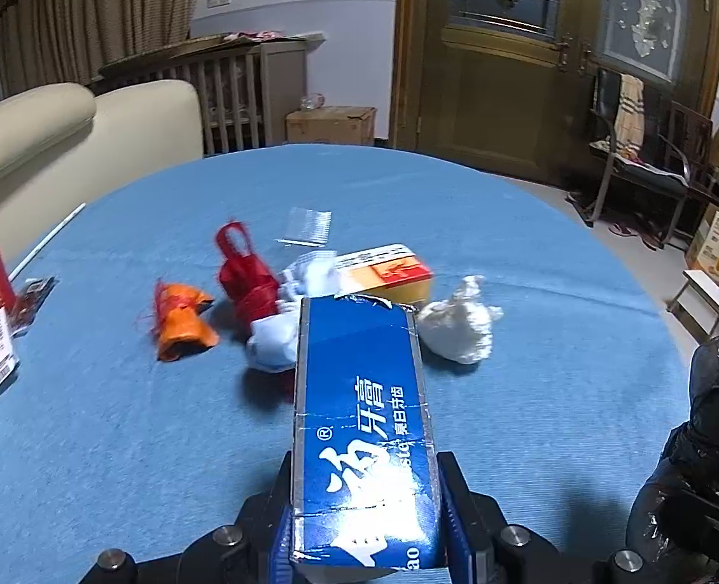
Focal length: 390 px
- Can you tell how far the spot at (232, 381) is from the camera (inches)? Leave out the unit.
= 10
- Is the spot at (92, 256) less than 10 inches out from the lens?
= No.
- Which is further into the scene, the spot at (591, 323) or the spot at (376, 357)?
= spot at (591, 323)
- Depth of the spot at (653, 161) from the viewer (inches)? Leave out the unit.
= 77
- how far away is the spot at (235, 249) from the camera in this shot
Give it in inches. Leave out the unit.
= 10
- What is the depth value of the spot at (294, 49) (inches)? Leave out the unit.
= 79
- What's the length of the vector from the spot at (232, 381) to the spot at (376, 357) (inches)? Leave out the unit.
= 7
